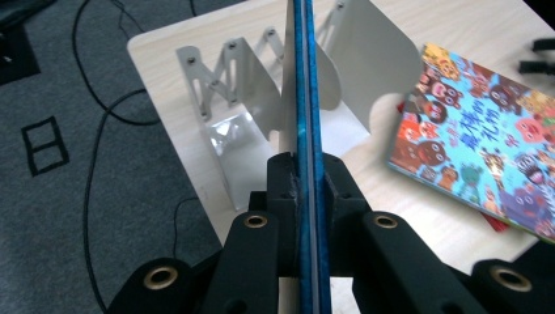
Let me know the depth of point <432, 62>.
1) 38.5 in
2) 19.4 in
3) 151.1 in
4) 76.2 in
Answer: 2)
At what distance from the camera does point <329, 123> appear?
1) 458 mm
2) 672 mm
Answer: 1)
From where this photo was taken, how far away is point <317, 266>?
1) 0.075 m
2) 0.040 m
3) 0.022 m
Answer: 1)
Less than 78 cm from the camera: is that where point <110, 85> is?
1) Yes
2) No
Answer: 2)
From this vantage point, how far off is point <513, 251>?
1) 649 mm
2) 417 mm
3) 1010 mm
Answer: 2)
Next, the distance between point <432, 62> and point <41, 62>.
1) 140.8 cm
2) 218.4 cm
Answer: 1)
